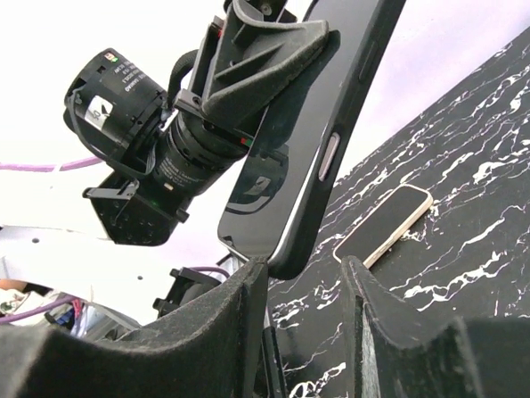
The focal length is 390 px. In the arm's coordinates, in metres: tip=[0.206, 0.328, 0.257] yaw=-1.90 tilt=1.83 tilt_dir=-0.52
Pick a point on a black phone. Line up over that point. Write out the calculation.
Black phone: pixel (270, 222)
Going straight down, the gripper lands at: (301, 263)
Offset right in the image ~ -0.005 m
Offset up in the image ~ 0.016 m
Image right, in the arm's axes = (cos(yaw), sin(yaw)) = (cos(-1.90), sin(-1.90)) = (-0.323, -0.946)
Image up, in the arm's axes = (-sin(yaw), cos(yaw)) = (0.946, -0.323)
Move = offset right * image right + offset up * image up = -0.005 * (-0.323, -0.946) + 0.016 * (0.946, -0.323) = (0.017, 0.000) m
Target = tip + move = (0.206, 0.328) + (0.017, 0.000) = (0.223, 0.328) m
Length of the move = sqrt(0.017**2 + 0.000**2) = 0.017 m
Lined up to begin with (within 0.02 m)? 0.017 < 0.02, so yes
